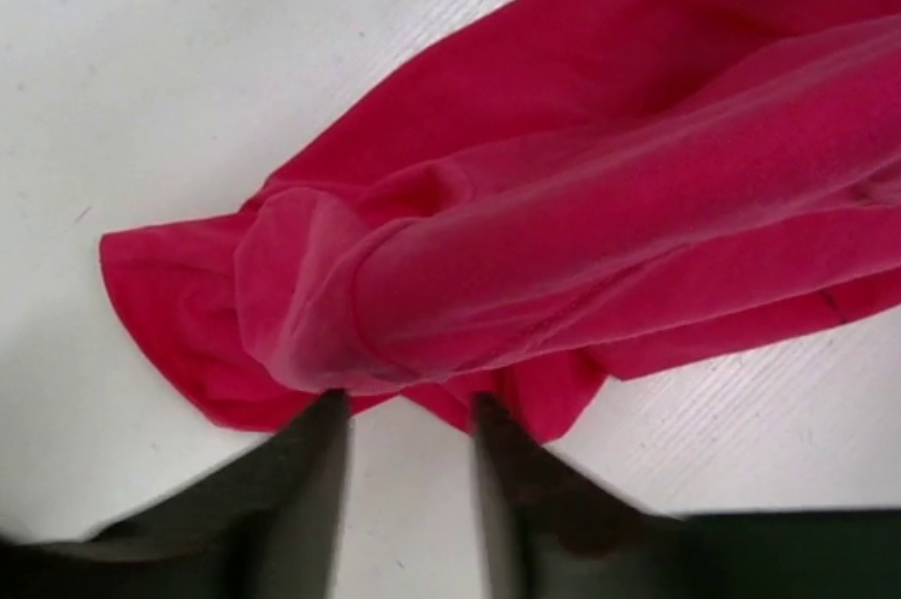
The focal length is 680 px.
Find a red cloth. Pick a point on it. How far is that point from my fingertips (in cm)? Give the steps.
Where the fingertips would meet: pixel (405, 405), depth ≈ 14.9 cm
Red cloth: pixel (750, 73), depth ≈ 28.2 cm
Forward = object depth - fingertip depth = 28.2 - 14.9 = 13.3 cm
Right of the fingertips ≈ 14.0 cm
Down from the fingertips ≈ -12.5 cm
Straight-line distance = sqrt(forward^2 + right^2 + down^2) = sqrt(13.3^2 + 14.0^2 + (-12.5)^2) = 23.0 cm
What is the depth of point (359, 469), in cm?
32.5
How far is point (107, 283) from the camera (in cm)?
30.8
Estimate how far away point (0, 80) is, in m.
0.310
